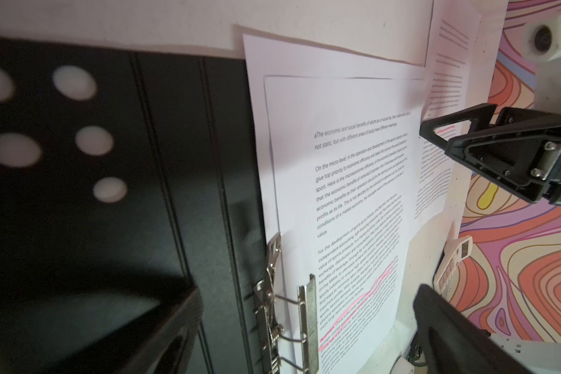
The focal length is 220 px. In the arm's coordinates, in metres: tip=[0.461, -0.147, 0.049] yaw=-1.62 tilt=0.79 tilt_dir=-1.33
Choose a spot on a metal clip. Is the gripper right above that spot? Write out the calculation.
Metal clip: pixel (271, 330)
Where the gripper would land: (257, 265)
Error right in the picture ~ 0.003 m
Error up in the picture ~ -0.038 m
Picture right, in the arm's axes = (cos(yaw), sin(yaw)) = (cos(-1.62), sin(-1.62)) = (-0.049, -0.999)
Picture up, in the arm's axes = (-sin(yaw), cos(yaw)) = (0.999, -0.049)
Move = error right * picture right + error up * picture up = 0.003 * (-0.049, -0.999) + (-0.038) * (0.999, -0.049) = (-0.038, -0.001) m
Goal = tip + move = (0.461, -0.147) + (-0.038, -0.001) = (0.423, -0.148) m
Length of the move = sqrt((-0.038)**2 + (-0.001)**2) = 0.038 m
Lined up (within 0.02 m)? 0.038 >= 0.02, so no
